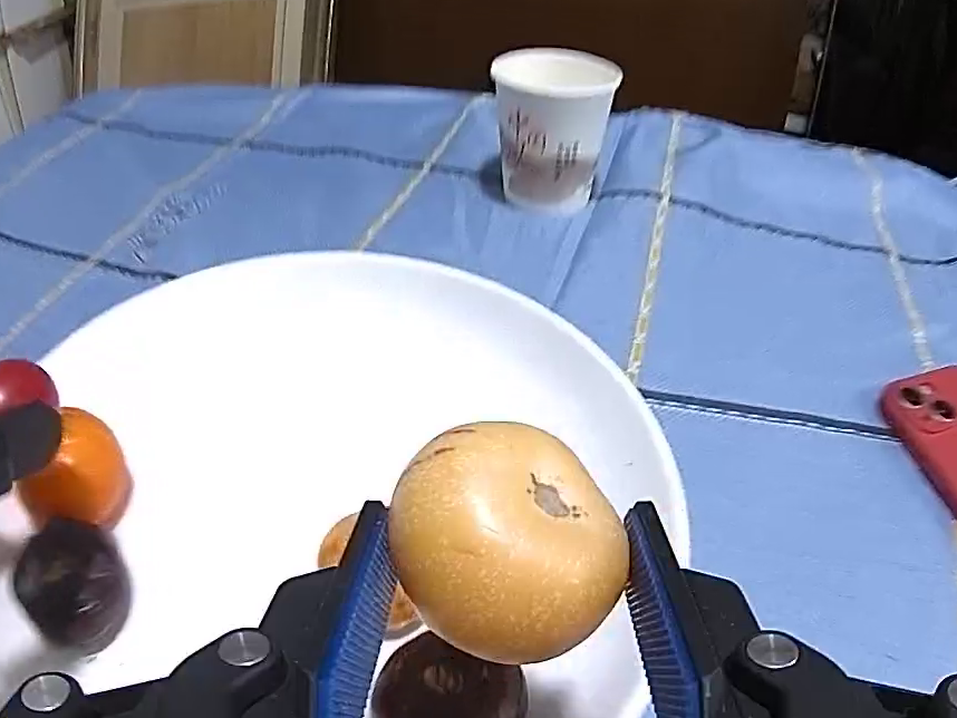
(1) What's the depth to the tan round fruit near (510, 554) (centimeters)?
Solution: 9.7cm, roughly.
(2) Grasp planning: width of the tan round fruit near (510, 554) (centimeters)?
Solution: I'd say 3.5cm.
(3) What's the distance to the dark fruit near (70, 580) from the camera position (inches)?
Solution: 6.8in from the camera.
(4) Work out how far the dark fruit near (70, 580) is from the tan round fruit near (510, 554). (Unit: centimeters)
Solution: Estimated: 16.1cm.
